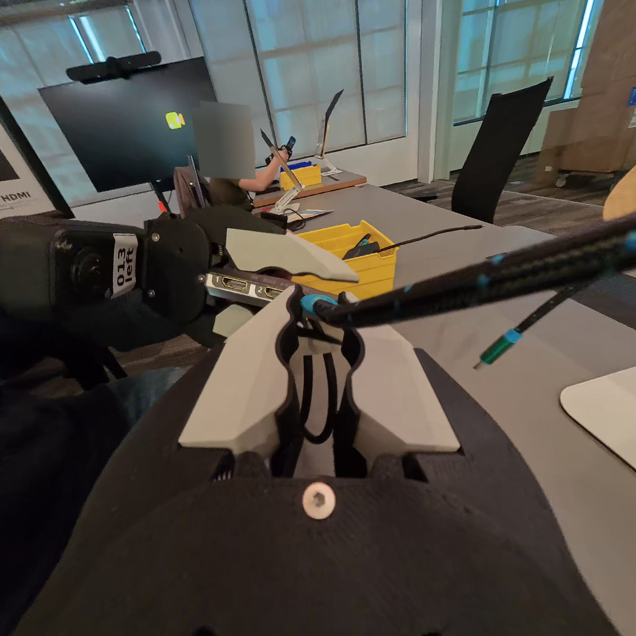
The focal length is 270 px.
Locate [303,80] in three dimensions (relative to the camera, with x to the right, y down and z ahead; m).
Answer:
(-0.219, -3.610, 4.053)

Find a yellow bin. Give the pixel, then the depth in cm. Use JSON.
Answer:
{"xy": [371, 261], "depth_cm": 42.6}

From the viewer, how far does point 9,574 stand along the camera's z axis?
196mm

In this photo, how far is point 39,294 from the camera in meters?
0.112

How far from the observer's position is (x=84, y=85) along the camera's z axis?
270.3 centimetres

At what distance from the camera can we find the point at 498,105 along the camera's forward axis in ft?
3.489

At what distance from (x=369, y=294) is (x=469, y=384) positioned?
0.214 meters

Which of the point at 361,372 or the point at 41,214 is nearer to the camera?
the point at 361,372

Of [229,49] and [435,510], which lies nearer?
[435,510]

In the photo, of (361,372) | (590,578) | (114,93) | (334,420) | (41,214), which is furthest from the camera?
(114,93)

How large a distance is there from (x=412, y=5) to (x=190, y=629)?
5947 millimetres

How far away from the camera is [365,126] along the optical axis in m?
4.482

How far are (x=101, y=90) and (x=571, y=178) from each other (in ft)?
17.506

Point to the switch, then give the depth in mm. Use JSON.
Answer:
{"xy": [240, 285], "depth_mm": 168}

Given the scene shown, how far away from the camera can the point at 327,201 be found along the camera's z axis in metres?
1.452

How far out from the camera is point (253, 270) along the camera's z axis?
0.584 ft

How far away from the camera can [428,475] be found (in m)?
0.058

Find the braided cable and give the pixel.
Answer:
[481,279]

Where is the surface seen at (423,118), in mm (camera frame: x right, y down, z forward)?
(1726, -3259, 4365)

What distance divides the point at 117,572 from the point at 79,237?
0.450 ft
